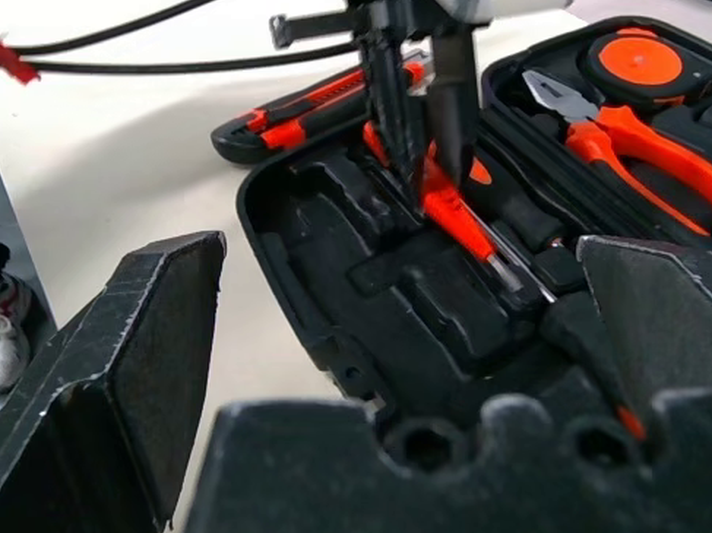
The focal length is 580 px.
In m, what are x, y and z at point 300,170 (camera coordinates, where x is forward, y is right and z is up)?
(0.289, -0.027, 0.048)

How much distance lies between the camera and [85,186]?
32.3cm

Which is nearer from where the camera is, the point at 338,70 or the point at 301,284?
the point at 301,284

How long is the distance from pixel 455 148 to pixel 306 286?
8.9 centimetres

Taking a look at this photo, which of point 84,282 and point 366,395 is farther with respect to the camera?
point 84,282

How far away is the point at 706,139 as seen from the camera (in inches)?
10.96

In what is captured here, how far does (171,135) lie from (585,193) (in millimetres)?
232

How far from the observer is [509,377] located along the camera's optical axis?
22.5 centimetres

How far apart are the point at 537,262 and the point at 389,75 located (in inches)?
3.86

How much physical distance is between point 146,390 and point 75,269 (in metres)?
0.248

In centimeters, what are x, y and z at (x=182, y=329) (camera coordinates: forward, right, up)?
(7.8, -2.3, -0.8)

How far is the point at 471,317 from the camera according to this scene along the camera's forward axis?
0.767ft

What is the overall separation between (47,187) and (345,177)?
0.562 ft

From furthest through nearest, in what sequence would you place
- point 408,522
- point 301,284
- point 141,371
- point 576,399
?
point 301,284
point 576,399
point 141,371
point 408,522

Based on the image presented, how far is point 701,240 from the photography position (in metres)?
0.240

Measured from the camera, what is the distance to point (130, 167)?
1.081ft

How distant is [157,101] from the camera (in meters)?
0.364

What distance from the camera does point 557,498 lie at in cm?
4.3

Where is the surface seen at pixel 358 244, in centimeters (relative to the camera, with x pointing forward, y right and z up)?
(27.4, 0.2, 1.1)

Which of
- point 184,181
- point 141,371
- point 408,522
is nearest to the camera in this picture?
point 408,522

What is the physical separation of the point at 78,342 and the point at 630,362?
0.073m

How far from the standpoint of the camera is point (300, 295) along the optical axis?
9.50 inches

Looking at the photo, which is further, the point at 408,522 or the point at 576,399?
the point at 576,399
